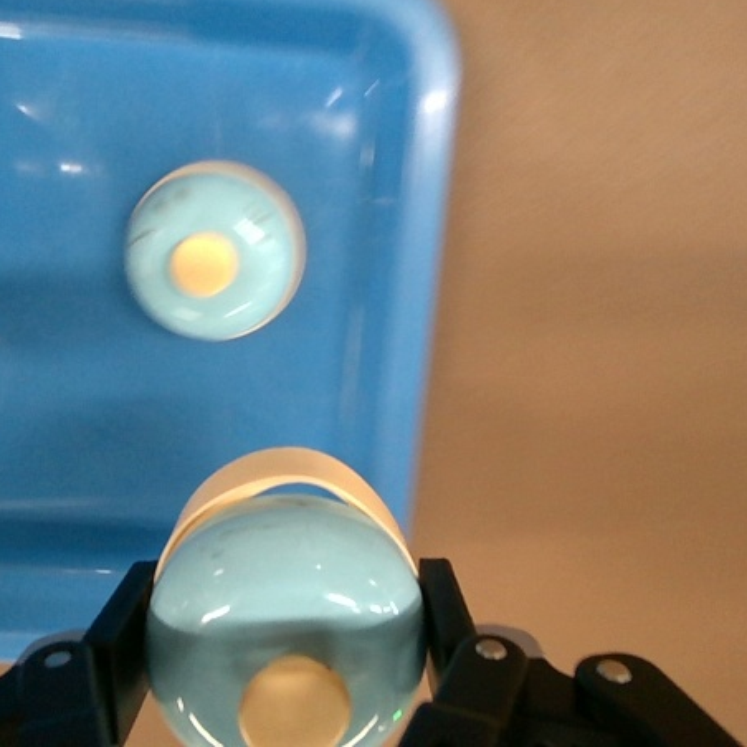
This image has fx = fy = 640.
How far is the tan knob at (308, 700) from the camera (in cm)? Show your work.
Real size ~ 1.9 cm
Edges: (242, 700), (349, 700)
Size in pixels = 349 - 242 = 107 px
Depth = focal length * real size / size in pixels = 640 * 1.9 / 107 = 11.4 cm
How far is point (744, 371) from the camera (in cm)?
26.9
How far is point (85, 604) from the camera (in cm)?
26.6
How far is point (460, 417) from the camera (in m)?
0.269
